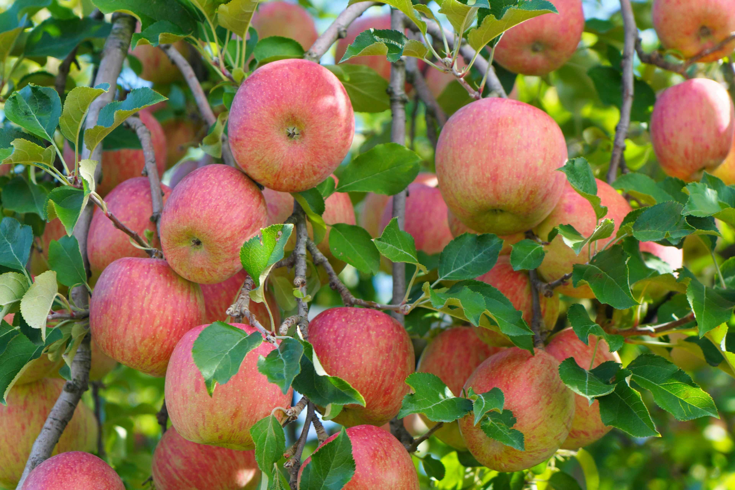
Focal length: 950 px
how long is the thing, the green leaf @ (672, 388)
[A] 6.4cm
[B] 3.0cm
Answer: A
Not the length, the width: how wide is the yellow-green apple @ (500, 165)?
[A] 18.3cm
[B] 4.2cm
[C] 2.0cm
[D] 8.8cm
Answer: D
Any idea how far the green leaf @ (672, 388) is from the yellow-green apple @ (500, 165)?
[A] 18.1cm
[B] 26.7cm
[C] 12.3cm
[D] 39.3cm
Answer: A
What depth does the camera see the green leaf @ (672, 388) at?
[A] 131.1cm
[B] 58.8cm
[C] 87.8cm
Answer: B
